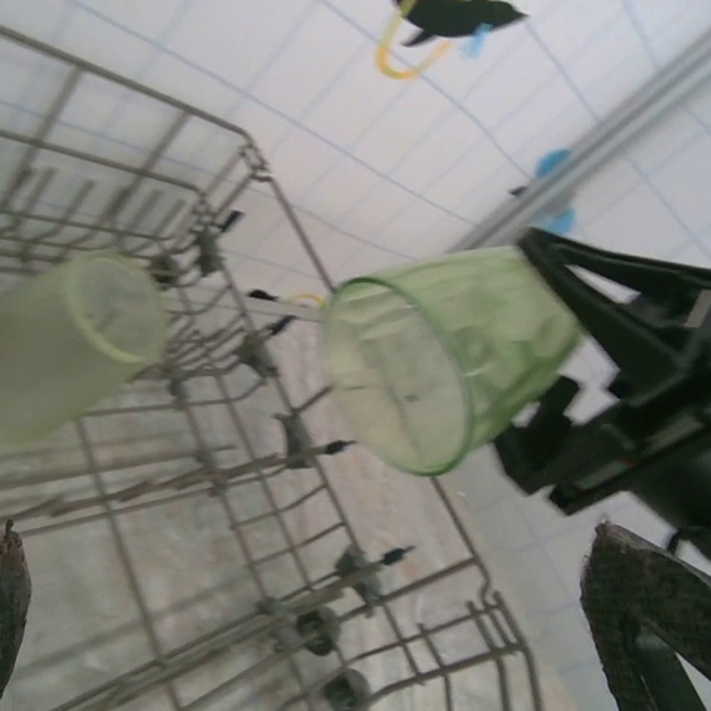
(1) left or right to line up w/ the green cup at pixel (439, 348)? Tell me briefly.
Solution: Relative to the end effector, the green cup at pixel (439, 348) falls on the right.
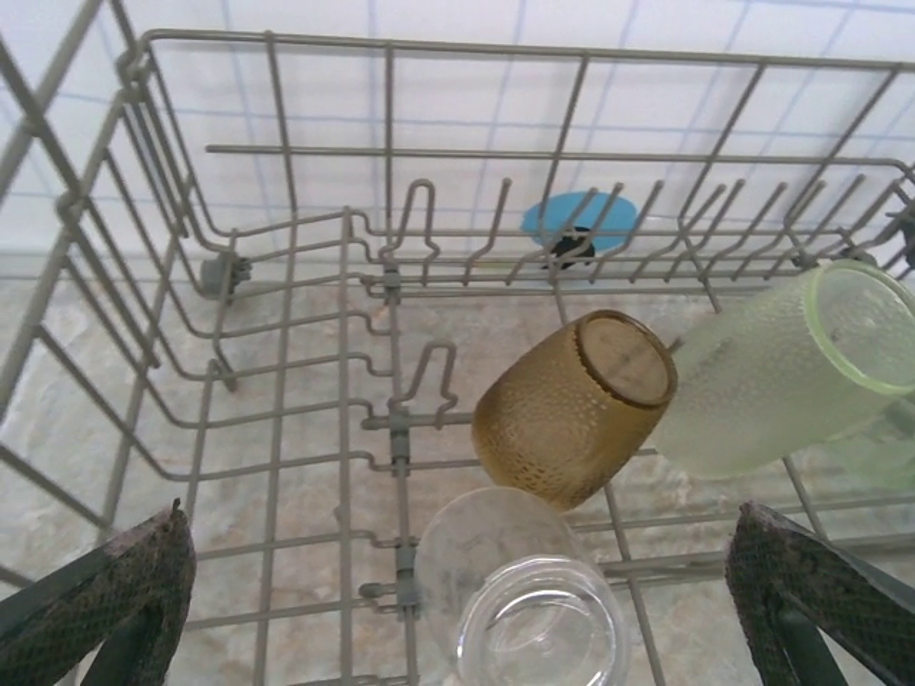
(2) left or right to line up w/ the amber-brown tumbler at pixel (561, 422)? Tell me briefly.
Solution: Relative to the end effector, the amber-brown tumbler at pixel (561, 422) falls on the right.
